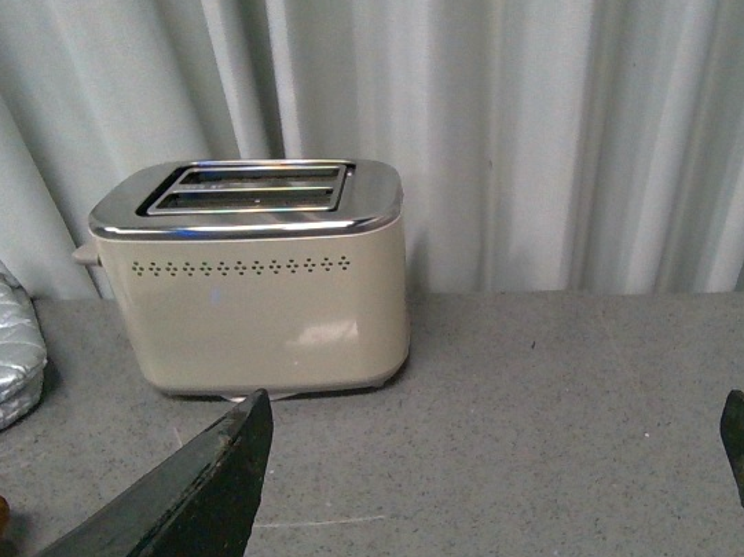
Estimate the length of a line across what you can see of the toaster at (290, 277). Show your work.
Real size ≈ 23.8 cm
Endpoints: (111, 281), (405, 276)
Apparent size = √((405 − 111)² + (281 − 276)²) = 294 px
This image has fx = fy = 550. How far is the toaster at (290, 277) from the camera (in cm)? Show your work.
Distance from the camera = focal length × real size ÷ apparent size = 550 × 23.8 ÷ 294 = 44.5 cm
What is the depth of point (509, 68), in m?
0.582
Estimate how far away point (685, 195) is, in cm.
64.3
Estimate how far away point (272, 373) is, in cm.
48.4
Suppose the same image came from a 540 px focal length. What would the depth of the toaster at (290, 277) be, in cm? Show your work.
Distance from the camera = focal length × real size ÷ apparent size = 540 × 23.8 ÷ 294 = 43.7 cm
